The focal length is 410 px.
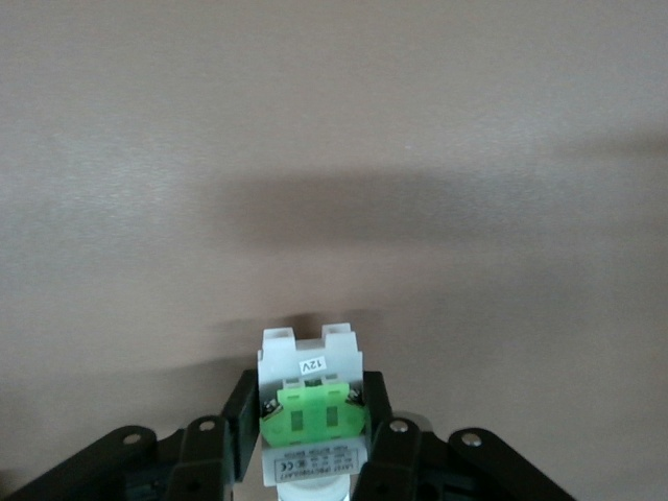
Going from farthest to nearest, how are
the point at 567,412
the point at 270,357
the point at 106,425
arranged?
the point at 567,412
the point at 106,425
the point at 270,357

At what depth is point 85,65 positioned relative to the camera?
0.492 ft

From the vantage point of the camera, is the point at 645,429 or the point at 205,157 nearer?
the point at 205,157

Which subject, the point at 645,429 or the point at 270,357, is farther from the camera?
the point at 645,429

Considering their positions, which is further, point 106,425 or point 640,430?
point 640,430

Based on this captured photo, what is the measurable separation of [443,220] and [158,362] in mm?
137

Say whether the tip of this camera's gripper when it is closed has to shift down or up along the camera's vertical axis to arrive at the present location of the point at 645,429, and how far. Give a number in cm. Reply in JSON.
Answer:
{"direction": "down", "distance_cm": 3.0}

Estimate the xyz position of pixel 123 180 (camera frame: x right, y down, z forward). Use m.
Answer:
(-0.084, -0.029, 0.157)

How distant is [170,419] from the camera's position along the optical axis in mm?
173

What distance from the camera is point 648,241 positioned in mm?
197

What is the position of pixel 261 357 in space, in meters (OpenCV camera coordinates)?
(-0.028, 0.038, 0.150)

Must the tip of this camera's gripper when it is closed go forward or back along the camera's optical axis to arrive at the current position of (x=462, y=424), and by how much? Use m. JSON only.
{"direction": "forward", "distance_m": 0.031}

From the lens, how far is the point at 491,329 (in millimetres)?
190

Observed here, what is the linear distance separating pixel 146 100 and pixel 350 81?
0.080m

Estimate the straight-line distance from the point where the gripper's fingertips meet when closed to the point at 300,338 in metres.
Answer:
0.029

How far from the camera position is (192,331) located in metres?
0.169

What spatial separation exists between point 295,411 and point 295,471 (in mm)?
21

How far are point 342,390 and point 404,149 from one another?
0.101 metres

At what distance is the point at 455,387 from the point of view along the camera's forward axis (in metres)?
0.192

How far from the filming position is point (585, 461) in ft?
0.686

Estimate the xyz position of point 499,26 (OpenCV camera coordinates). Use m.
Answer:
(0.069, -0.098, 0.171)

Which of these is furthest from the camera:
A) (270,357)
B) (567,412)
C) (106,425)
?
(567,412)

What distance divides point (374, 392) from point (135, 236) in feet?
0.363

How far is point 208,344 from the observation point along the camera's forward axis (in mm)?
171

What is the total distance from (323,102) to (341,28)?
0.030 metres

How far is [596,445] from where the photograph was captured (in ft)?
0.684

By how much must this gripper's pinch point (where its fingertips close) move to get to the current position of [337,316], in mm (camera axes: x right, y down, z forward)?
(10, -35, 14)
